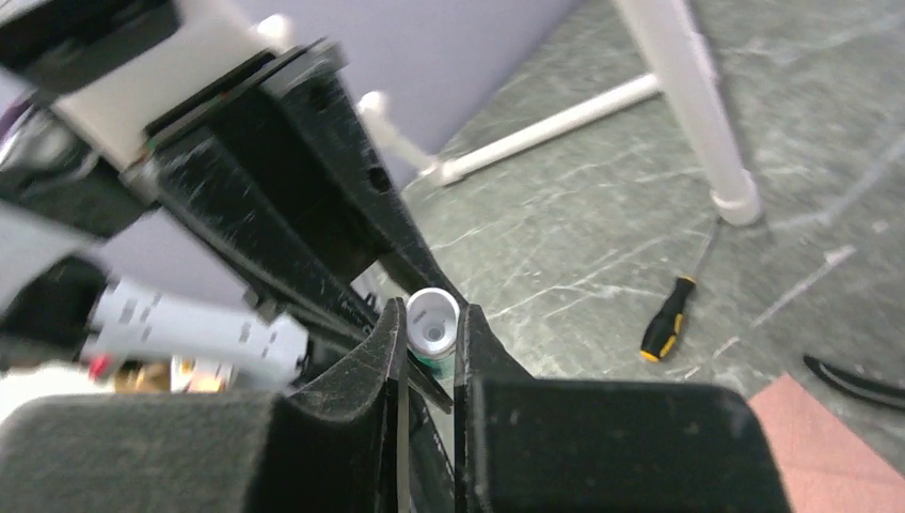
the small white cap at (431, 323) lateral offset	Left 0.002 m.
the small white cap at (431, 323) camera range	0.123 m.
